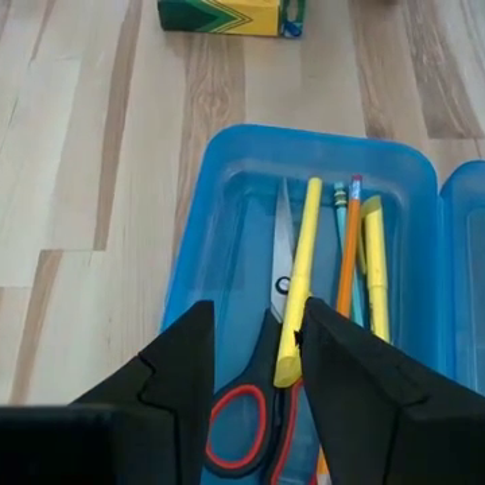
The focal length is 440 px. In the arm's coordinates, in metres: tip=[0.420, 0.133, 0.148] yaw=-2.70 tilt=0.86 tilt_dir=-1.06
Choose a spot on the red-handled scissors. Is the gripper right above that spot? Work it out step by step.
Red-handled scissors: at (252, 385)
Where the gripper would land: (258, 403)
Error right in the picture ~ -0.002 m
Error up in the picture ~ 0.009 m
Picture right, in the arm's axes = (cos(yaw), sin(yaw)) = (cos(-2.70), sin(-2.70)) = (-0.904, -0.427)
Picture up, in the arm's axes = (-sin(yaw), cos(yaw)) = (0.427, -0.904)
Move = error right * picture right + error up * picture up = -0.002 * (-0.904, -0.427) + 0.009 * (0.427, -0.904) = (0.006, -0.007) m
Target = tip + move = (0.420, 0.133) + (0.006, -0.007) = (0.426, 0.126) m
Distance to move = sqrt(0.006**2 + (-0.007)**2) = 0.009 m
Lined up (within 0.02 m)? 0.009 < 0.02, so yes
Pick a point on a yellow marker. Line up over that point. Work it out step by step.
Yellow marker: at (287, 371)
Where the gripper would land: (258, 403)
Error right in the picture ~ 0.016 m
Error up in the picture ~ 0.015 m
Picture right, in the arm's axes = (cos(yaw), sin(yaw)) = (cos(-2.70), sin(-2.70)) = (-0.904, -0.427)
Picture up, in the arm's axes = (-sin(yaw), cos(yaw)) = (0.427, -0.904)
Move = error right * picture right + error up * picture up = 0.016 * (-0.904, -0.427) + 0.015 * (0.427, -0.904) = (-0.008, -0.020) m
Target = tip + move = (0.420, 0.133) + (-0.008, -0.020) = (0.412, 0.113) m
Distance to move = sqrt((-0.008)**2 + (-0.020)**2) = 0.022 m
Lined up already (within 0.02 m)? 0.022 >= 0.02, so no
